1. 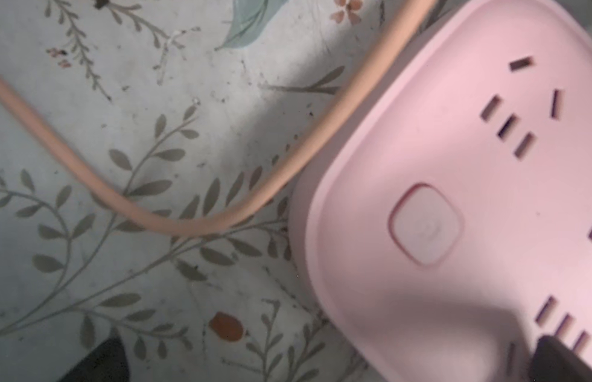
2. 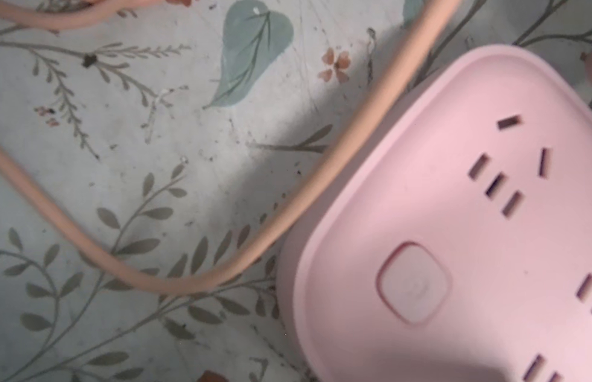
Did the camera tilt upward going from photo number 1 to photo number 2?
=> yes
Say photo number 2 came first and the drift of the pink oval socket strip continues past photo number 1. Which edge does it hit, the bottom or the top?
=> the top
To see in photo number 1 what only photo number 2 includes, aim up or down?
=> up
